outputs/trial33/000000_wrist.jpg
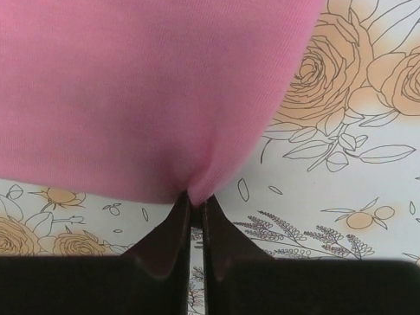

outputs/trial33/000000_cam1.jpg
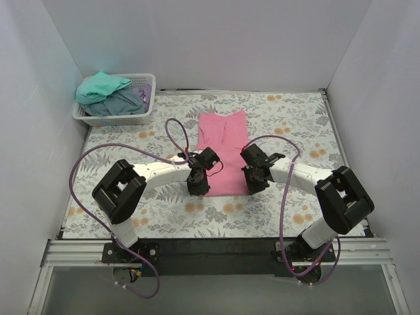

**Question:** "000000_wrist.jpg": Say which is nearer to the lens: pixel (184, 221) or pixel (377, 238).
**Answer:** pixel (184, 221)

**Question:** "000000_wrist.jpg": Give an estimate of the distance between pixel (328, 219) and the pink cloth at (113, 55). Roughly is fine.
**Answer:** ~115 millimetres

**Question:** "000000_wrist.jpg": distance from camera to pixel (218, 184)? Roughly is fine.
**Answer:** ~140 millimetres

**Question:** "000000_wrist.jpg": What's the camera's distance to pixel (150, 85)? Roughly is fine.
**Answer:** ~117 millimetres

